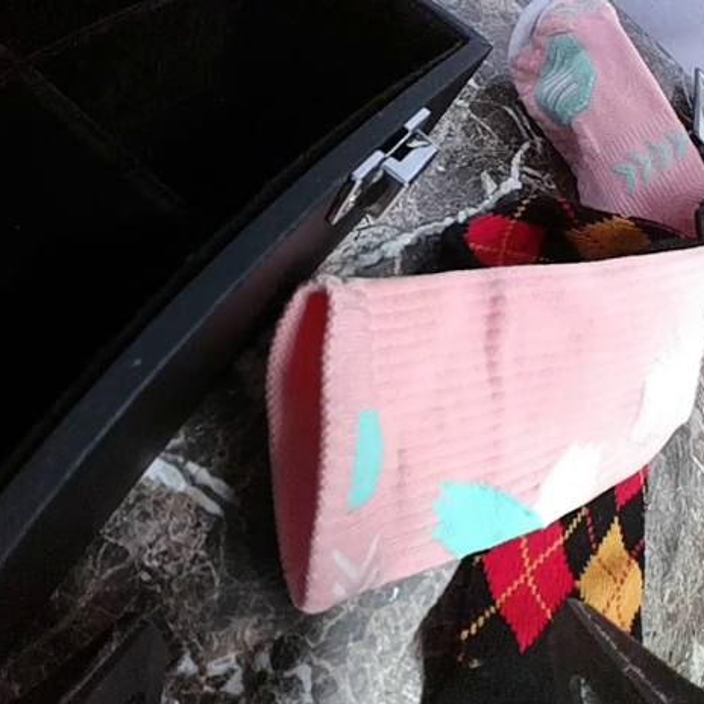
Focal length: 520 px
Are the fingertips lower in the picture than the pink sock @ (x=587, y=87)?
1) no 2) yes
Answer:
2) yes
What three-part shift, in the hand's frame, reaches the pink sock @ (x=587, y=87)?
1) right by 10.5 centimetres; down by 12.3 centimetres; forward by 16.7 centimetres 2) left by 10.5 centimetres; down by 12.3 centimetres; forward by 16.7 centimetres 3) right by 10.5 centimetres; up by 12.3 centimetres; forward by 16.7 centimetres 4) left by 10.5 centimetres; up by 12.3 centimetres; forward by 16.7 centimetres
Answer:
3) right by 10.5 centimetres; up by 12.3 centimetres; forward by 16.7 centimetres
